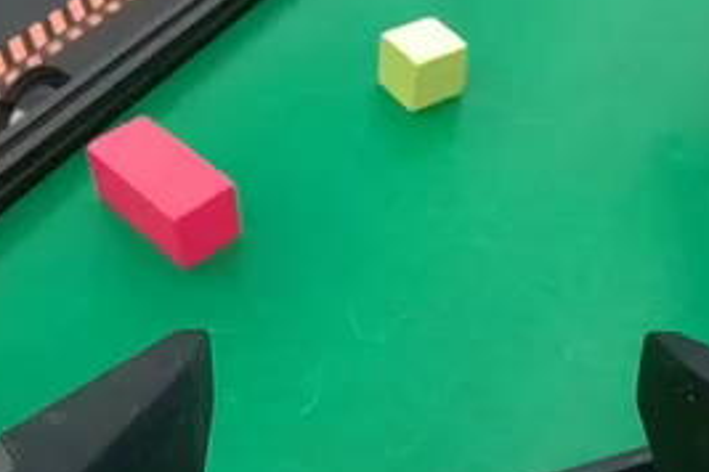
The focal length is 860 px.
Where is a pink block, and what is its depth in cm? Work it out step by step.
Position in the image: (163, 184)
Edges: (105, 136), (227, 242)
Size in pixels = sqrt((227 - 105)^2 + (242 - 136)^2) = 162 px
Real size ≈ 6.9 cm
Depth = focal length * real size / size in pixels = 860 * 6.9 / 162 = 36.6 cm
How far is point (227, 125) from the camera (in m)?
0.41
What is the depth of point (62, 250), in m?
0.35
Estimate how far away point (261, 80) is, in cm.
43.6
